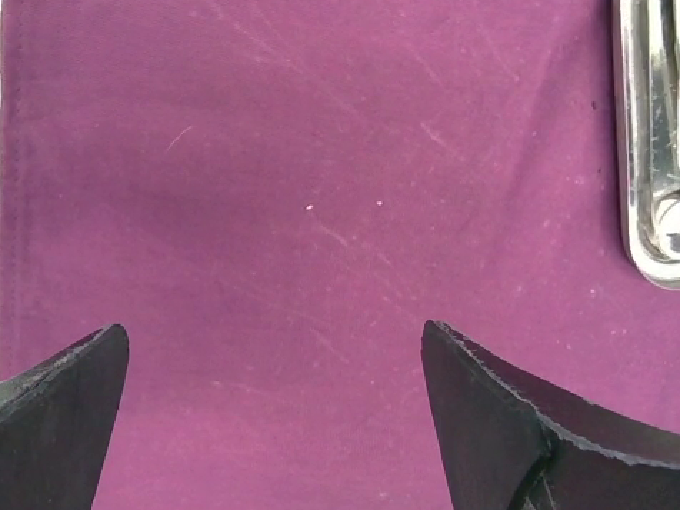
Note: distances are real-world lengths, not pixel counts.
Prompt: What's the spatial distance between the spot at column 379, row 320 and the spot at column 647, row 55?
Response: It comes to 15.2 centimeters.

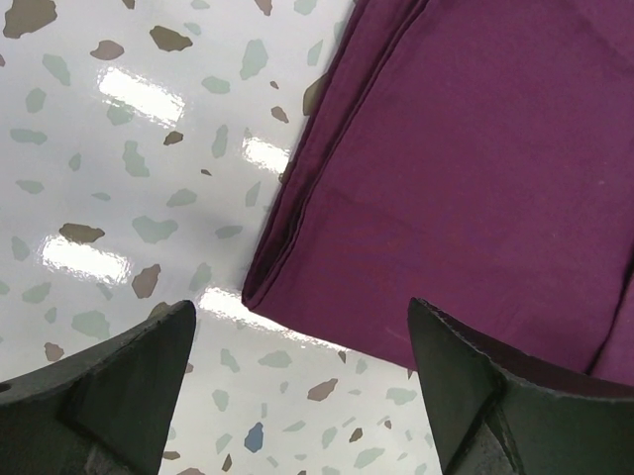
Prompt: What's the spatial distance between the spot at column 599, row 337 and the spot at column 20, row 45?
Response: It comes to 44.4 centimeters.

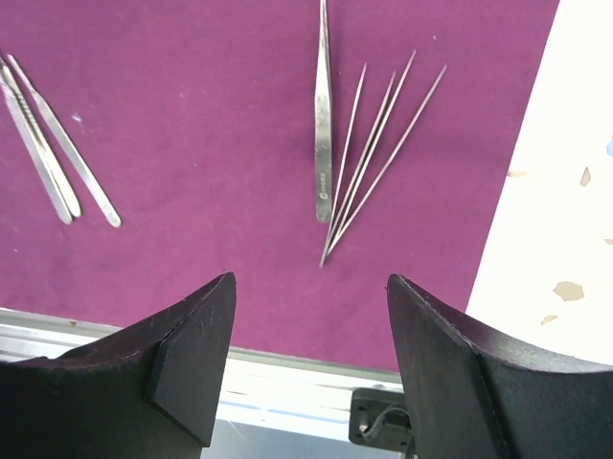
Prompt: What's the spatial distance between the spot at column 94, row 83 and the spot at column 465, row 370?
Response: It comes to 25.6 centimeters.

